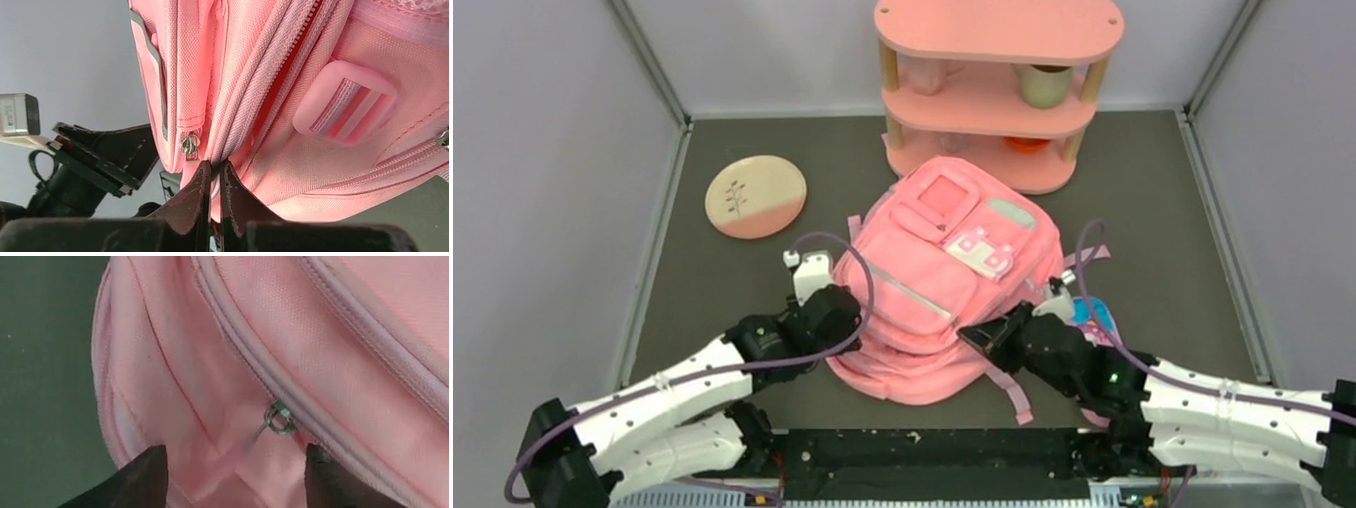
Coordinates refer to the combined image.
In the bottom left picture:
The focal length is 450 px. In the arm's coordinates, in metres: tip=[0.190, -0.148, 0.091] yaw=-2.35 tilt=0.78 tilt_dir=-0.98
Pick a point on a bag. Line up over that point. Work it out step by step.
Bag: at (409, 296)
Spot straight below the gripper: (227, 449)
Error right in the image ≈ 0.062 m
Error up in the image ≈ 0.054 m
Image right, in the arm's axes = (cos(yaw), sin(yaw)) = (cos(-2.35), sin(-2.35)) = (-0.703, -0.711)
Image up, in the arm's axes = (-sin(yaw), cos(yaw)) = (0.711, -0.703)
Move = error right × image right + error up × image up = 0.062 × (-0.703, -0.711) + 0.054 × (0.711, -0.703) = (-0.005, -0.082) m
Target = tip + move = (0.190, -0.148) + (-0.005, -0.082) = (0.185, -0.230) m
Length of the move = √((-0.005)² + (-0.082)²) = 0.082 m
Lined up before the move (within 0.02 m)? 0.082 ≥ 0.02, so no
